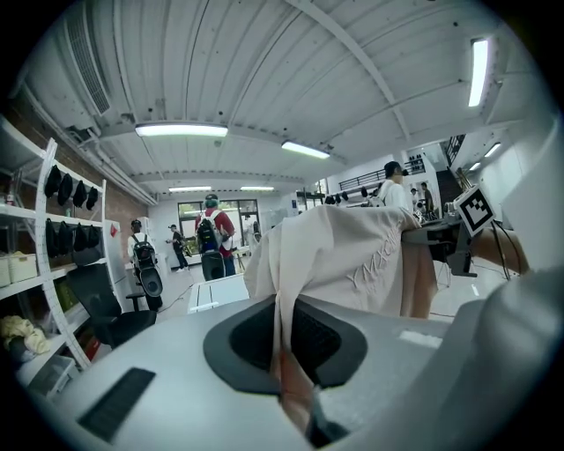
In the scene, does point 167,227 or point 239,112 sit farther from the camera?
point 167,227

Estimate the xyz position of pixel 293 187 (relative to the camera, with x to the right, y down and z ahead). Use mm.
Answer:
(485, -1503, 4939)

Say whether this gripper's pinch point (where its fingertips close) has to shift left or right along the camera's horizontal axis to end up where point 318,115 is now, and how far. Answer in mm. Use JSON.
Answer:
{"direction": "right", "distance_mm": 625}

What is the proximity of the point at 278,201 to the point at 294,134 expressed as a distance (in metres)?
2.98

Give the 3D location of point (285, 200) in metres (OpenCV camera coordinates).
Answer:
(0.193, -1.051, 5.269)

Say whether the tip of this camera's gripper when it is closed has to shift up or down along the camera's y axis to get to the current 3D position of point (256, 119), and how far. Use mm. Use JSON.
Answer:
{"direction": "up", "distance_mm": 1795}

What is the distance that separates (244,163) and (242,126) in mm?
1425

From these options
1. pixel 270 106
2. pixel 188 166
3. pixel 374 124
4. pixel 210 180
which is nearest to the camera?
pixel 270 106

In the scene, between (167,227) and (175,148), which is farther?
(167,227)

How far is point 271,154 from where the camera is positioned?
304.8 cm

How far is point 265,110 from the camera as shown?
1.64 m

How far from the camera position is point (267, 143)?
2.25 metres

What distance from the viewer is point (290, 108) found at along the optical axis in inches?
64.91

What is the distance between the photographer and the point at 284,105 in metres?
1.57

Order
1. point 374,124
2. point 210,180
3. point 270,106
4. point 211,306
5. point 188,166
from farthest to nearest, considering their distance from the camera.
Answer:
point 210,180
point 188,166
point 374,124
point 270,106
point 211,306

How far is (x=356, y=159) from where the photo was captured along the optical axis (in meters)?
3.41

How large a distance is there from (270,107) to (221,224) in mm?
1849

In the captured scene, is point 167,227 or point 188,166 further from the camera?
point 167,227

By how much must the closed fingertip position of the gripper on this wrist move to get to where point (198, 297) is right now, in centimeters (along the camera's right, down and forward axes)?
(-49.0, 36.2, 54.5)

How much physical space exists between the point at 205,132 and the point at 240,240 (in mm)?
3749

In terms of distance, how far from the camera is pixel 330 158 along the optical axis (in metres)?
3.28

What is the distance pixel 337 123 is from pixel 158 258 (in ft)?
18.04

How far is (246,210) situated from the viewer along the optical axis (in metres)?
4.72

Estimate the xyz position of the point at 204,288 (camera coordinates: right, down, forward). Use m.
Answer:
(-0.510, 0.416, 0.776)

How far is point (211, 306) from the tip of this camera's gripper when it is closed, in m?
0.67

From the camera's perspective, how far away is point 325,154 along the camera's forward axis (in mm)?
2529

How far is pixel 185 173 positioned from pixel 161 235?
2.59 m
